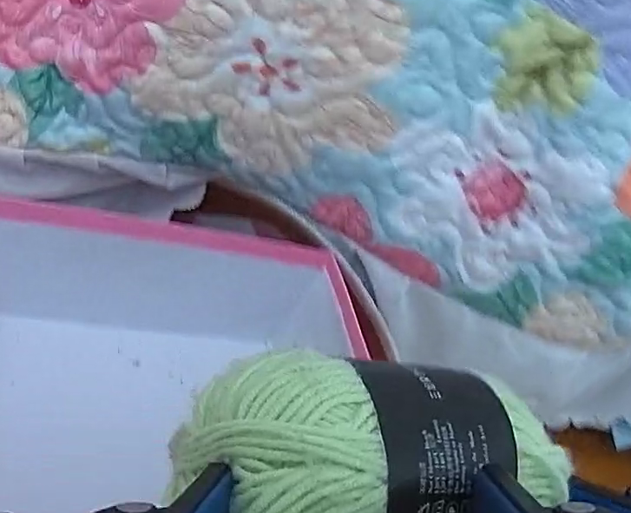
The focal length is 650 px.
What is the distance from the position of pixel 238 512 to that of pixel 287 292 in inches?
13.51

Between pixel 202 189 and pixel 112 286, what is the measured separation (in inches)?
4.00

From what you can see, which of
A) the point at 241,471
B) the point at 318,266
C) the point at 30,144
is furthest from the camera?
the point at 318,266

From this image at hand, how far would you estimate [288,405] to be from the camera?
150 millimetres

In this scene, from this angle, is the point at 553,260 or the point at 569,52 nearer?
the point at 569,52

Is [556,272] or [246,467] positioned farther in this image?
[556,272]

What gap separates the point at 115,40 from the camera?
1.215 feet

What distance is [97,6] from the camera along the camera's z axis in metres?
0.361

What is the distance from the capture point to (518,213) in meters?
0.411

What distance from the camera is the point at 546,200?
39.7 centimetres

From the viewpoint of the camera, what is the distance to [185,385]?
460mm

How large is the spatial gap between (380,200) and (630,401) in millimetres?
422

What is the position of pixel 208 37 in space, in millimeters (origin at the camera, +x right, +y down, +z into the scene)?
(-62, -127, 358)

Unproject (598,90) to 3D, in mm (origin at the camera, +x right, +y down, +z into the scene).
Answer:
(161, -100, 343)

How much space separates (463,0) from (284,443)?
282mm

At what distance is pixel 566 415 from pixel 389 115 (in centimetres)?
43.8

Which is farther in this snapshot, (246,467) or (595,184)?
(595,184)

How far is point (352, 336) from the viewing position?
1.395 feet

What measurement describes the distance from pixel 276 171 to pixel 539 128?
17.3 centimetres

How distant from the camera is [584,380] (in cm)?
50.9

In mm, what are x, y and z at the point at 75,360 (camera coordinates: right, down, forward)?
(-170, 70, 433)

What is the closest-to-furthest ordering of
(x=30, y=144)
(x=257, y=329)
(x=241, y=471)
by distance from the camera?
(x=241, y=471) → (x=30, y=144) → (x=257, y=329)

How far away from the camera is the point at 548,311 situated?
452mm
